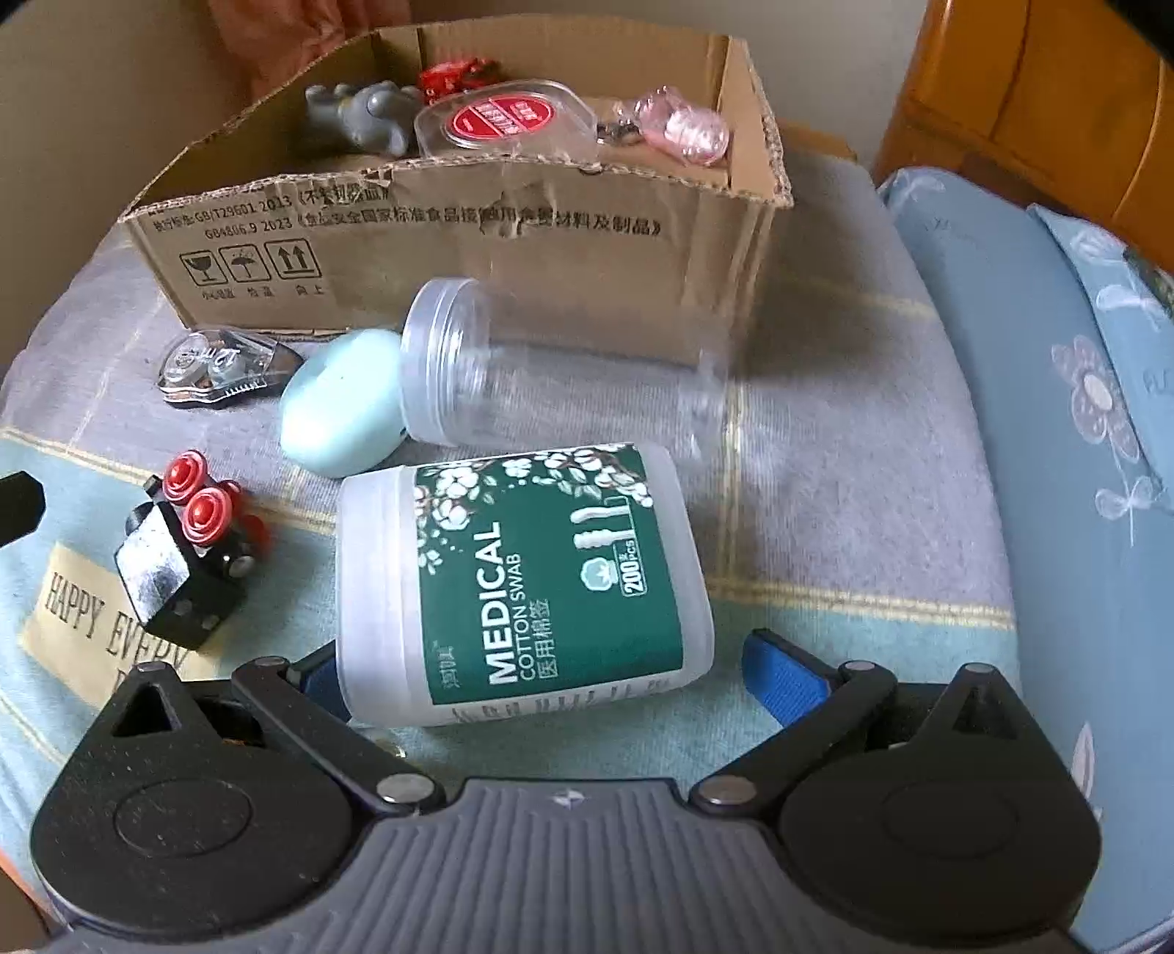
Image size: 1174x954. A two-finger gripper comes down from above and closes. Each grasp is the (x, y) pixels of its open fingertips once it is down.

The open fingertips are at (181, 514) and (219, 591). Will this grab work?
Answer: No

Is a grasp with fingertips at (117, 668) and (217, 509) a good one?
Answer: No

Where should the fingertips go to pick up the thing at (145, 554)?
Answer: [[208, 454], [285, 590]]

